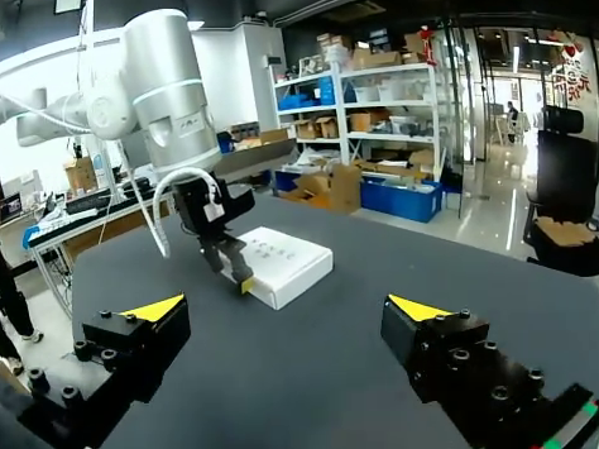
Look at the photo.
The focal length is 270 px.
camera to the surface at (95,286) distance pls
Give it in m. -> approximately 0.47 m
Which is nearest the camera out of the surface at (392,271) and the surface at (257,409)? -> the surface at (257,409)
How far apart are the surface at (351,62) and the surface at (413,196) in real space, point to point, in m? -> approximately 1.66 m
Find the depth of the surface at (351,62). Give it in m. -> approximately 2.56 m
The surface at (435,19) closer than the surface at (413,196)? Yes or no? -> no
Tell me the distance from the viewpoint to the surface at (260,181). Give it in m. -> approximately 3.32 m
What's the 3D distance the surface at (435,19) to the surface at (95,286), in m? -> approximately 4.66 m
